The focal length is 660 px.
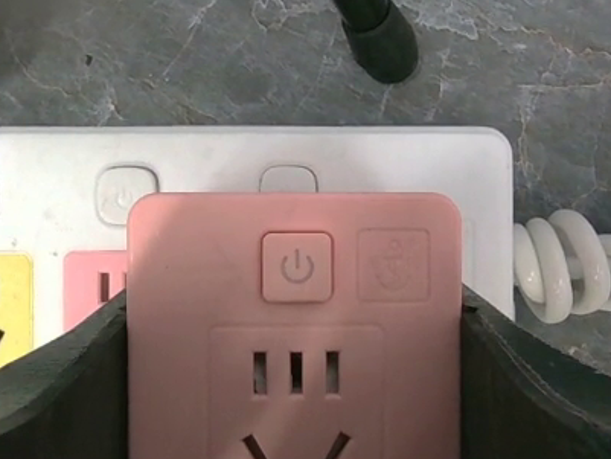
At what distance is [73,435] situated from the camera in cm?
8.9

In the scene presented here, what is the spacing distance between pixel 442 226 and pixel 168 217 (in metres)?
0.047

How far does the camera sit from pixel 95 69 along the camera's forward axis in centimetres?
19.9

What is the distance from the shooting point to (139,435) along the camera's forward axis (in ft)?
0.372

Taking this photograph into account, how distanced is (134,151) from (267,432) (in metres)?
0.087

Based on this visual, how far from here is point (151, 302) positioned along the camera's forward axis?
113 millimetres

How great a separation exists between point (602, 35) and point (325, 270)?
147 millimetres

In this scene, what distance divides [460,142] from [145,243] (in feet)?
0.313

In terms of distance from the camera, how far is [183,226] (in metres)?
0.113

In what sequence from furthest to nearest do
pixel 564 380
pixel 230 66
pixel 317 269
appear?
pixel 230 66 → pixel 317 269 → pixel 564 380

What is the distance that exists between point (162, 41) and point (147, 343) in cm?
11.7

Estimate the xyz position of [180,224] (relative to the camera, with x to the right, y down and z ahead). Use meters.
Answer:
(-0.021, -0.001, 0.113)

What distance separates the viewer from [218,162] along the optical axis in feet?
0.562

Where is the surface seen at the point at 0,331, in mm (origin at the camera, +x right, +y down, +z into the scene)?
(-79, 26, 170)

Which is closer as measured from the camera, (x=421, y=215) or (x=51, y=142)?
(x=421, y=215)

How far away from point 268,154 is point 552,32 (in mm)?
103

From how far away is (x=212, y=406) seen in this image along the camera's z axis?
11.4 cm

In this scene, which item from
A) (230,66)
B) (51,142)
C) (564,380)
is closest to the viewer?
(564,380)

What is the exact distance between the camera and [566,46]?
0.675 feet

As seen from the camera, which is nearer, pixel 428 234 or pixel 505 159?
pixel 428 234

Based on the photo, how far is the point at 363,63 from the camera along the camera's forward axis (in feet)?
0.629

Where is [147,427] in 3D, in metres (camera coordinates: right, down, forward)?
(-0.027, 0.034, 0.114)

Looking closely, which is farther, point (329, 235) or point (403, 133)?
point (403, 133)
